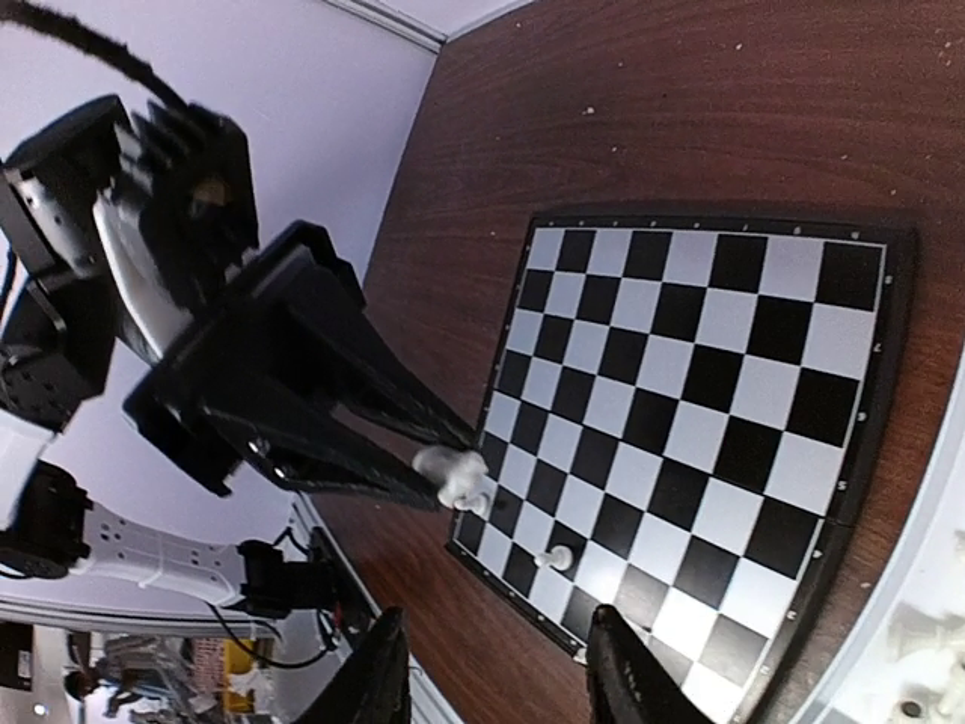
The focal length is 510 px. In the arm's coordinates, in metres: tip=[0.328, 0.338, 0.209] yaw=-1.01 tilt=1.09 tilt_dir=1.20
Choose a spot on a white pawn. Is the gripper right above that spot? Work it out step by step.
White pawn: pixel (558, 558)
Spot straight below the gripper: (783, 563)
Offset right in the image ≈ -0.140 m
Offset up in the image ≈ 0.012 m
Image right, in the arm's axes = (cos(yaw), sin(yaw)) = (cos(-1.01), sin(-1.01)) = (0.532, -0.847)
Image up, in the arm's axes = (-sin(yaw), cos(yaw)) = (0.847, 0.532)
Move = offset right * image right + offset up * image up = -0.140 * (0.532, -0.847) + 0.012 * (0.847, 0.532) = (-0.064, 0.125) m
Goal = tip + move = (0.328, 0.338) + (-0.064, 0.125) = (0.264, 0.463) m
Length of the move = sqrt((-0.064)^2 + 0.125^2) = 0.140 m
Lined up (within 0.02 m)? 0.140 >= 0.02, so no
